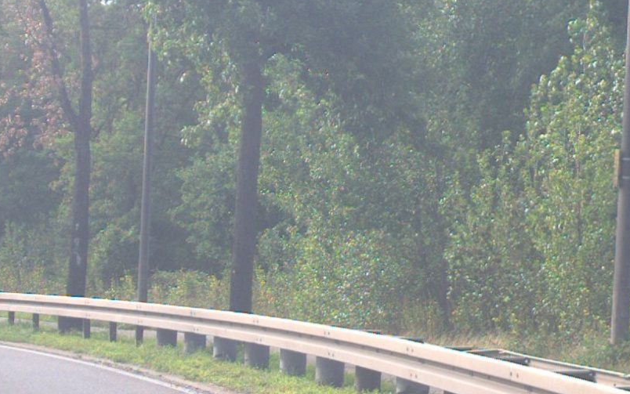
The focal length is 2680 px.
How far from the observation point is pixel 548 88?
44.7 metres

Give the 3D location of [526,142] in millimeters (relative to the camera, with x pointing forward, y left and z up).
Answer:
(45054, -3538, 913)

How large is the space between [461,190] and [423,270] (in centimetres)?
176

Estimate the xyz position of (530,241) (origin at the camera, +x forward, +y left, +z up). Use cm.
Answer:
(4146, -333, -69)

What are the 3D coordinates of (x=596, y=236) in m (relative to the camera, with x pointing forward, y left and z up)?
(40.99, -4.30, -0.59)

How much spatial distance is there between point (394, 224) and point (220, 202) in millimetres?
27273

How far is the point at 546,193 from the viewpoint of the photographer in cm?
4081

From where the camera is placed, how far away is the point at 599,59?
39567 millimetres

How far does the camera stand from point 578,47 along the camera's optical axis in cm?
4492

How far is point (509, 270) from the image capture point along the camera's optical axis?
141 ft

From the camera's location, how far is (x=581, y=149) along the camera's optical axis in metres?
39.4

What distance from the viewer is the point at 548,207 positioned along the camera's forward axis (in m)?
40.8

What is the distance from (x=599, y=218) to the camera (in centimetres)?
3965

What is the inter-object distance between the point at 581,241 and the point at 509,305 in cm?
446

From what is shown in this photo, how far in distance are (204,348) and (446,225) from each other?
1324 centimetres

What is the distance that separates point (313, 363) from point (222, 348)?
580 cm

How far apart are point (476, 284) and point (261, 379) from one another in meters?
15.6

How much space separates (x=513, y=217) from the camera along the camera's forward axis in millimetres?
46159
